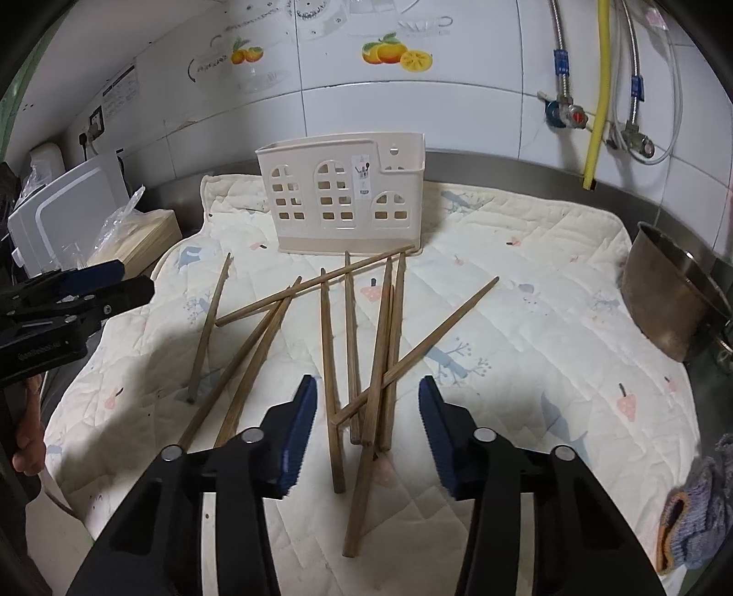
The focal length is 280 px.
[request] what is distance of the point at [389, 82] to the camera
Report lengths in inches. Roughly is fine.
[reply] about 12 in
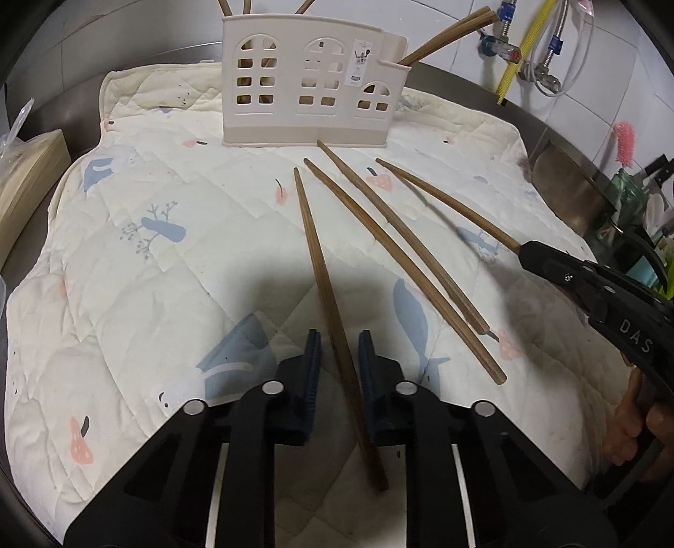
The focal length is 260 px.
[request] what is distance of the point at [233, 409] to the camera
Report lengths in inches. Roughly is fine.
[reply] about 3 in
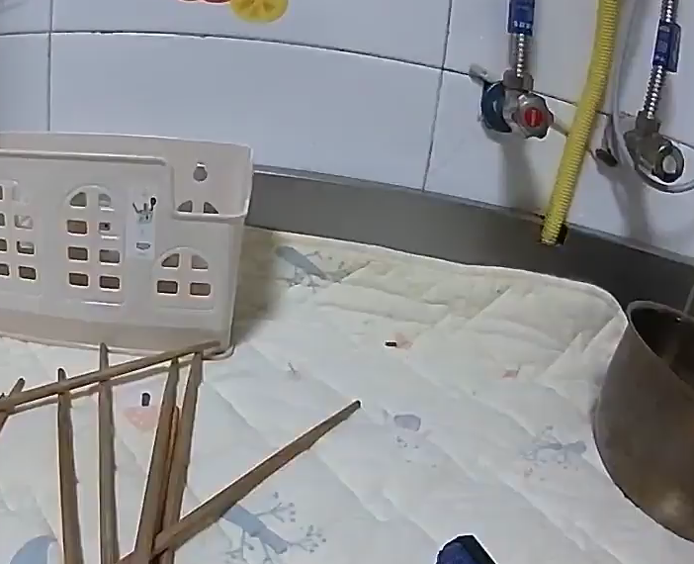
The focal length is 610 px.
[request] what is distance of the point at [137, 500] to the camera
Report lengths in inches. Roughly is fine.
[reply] about 11 in
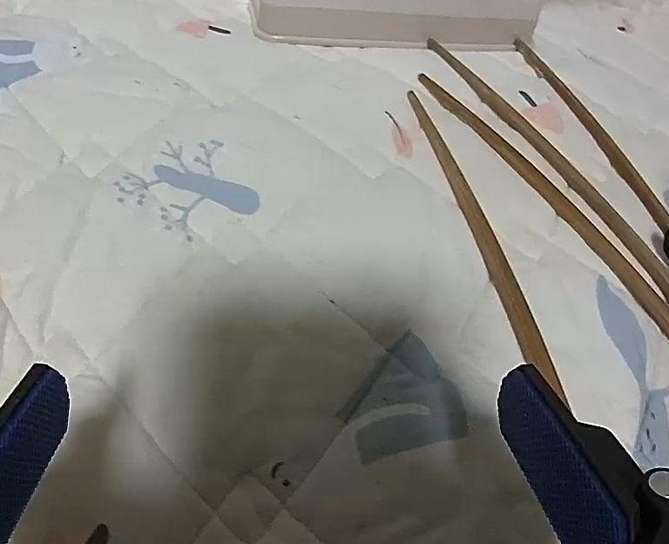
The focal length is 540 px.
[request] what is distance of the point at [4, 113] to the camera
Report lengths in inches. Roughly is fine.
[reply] about 9 in
